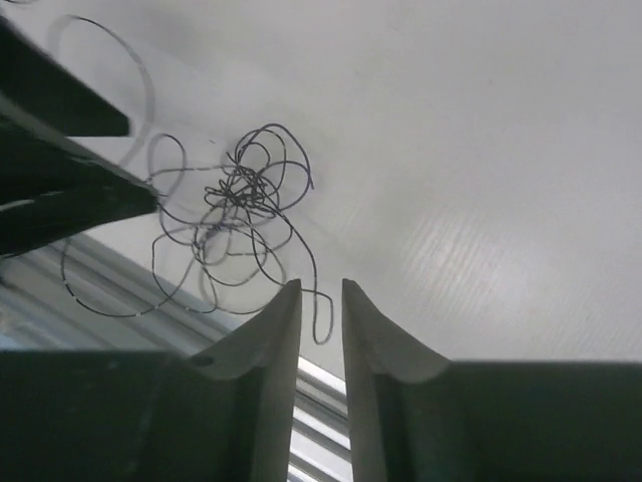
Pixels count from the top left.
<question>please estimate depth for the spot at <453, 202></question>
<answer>Its depth is about 31.3 cm.</answer>
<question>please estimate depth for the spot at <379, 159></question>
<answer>Its depth is about 31.8 cm.</answer>
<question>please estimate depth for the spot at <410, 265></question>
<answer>Its depth is about 31.9 cm.</answer>
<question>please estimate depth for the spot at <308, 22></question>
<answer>Its depth is about 32.2 cm.</answer>
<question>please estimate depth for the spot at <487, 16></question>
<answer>Its depth is about 30.4 cm.</answer>
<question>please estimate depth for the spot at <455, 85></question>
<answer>Its depth is about 30.9 cm.</answer>
